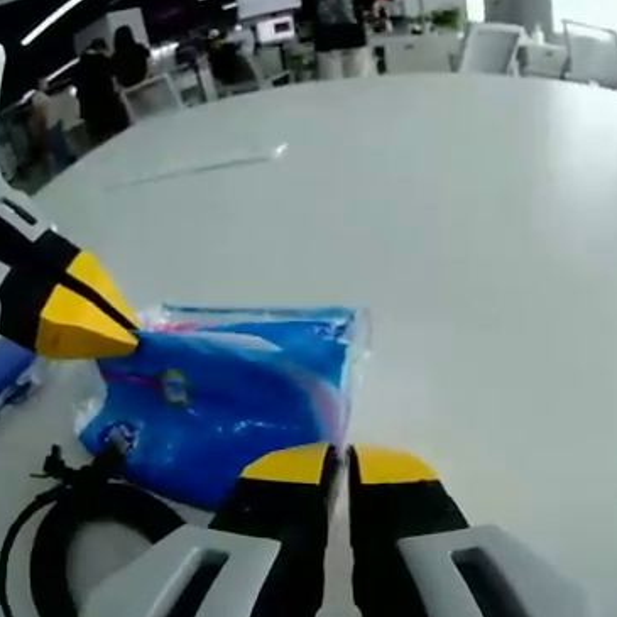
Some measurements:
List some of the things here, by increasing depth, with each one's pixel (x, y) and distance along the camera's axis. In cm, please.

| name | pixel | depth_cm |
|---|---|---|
| white office chair | [491, 48] | 116.5 |
| white office chair | [158, 93] | 226.6 |
| computer monitor | [273, 29] | 264.6 |

